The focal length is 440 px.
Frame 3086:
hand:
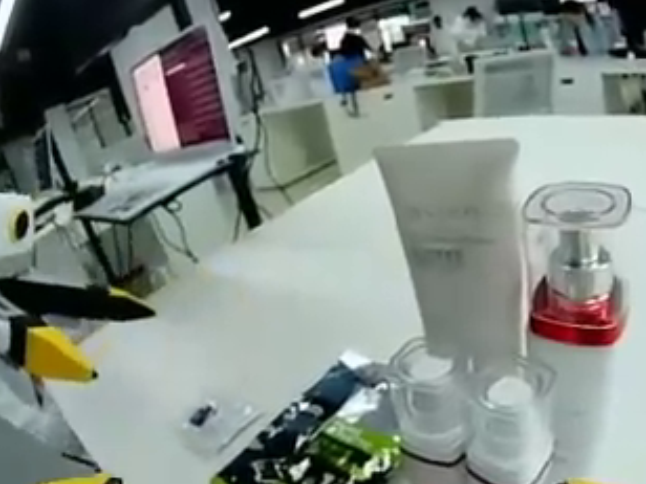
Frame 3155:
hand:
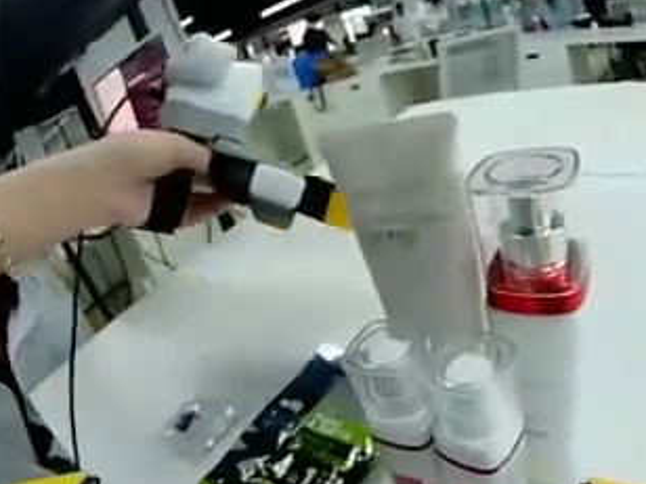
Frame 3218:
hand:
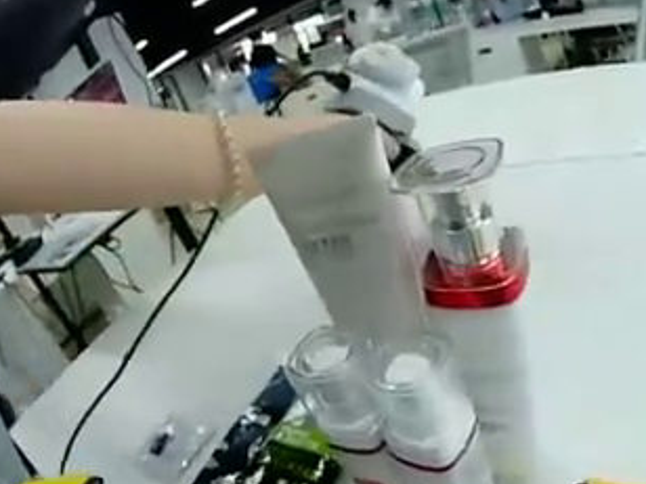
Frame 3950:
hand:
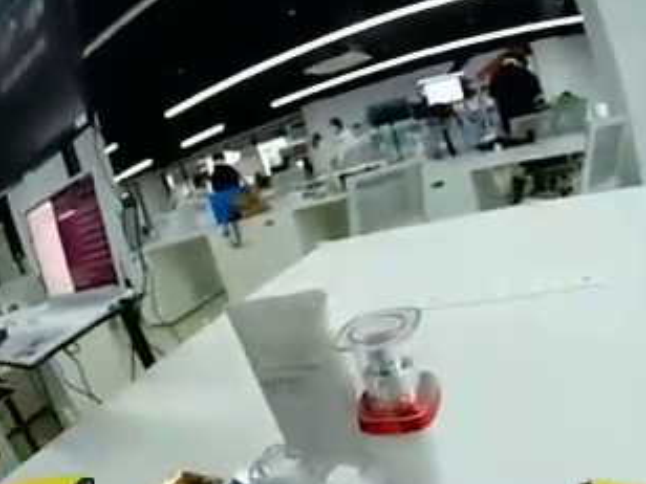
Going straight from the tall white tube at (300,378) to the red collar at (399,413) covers 5.4 centimeters.
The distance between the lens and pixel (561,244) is 71.6 centimeters.
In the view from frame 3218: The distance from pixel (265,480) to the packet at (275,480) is 0.8 centimeters.
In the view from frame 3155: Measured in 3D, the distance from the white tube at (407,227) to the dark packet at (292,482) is 17.6 centimeters.
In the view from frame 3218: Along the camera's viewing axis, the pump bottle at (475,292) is 14.3 centimeters out.
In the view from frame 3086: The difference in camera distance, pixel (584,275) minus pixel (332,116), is -292.1 centimeters.
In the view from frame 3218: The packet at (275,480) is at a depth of 24.6 centimeters.
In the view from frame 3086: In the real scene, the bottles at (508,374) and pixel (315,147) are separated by 385.9 centimeters, point to point.
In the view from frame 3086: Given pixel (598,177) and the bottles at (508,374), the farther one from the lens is pixel (598,177).
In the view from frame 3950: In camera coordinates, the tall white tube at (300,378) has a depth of 21.5 centimeters.
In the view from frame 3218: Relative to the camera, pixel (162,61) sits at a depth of 480.7 centimeters.
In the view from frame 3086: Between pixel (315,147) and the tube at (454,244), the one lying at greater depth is pixel (315,147).
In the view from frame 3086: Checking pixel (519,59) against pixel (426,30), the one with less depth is pixel (519,59).
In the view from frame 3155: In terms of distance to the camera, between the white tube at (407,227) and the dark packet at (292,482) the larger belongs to the dark packet.
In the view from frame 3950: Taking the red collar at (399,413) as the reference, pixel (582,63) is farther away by 446.7 centimeters.
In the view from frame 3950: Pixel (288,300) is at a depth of 21.2 centimeters.
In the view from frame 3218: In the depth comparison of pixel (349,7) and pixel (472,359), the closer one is pixel (472,359).
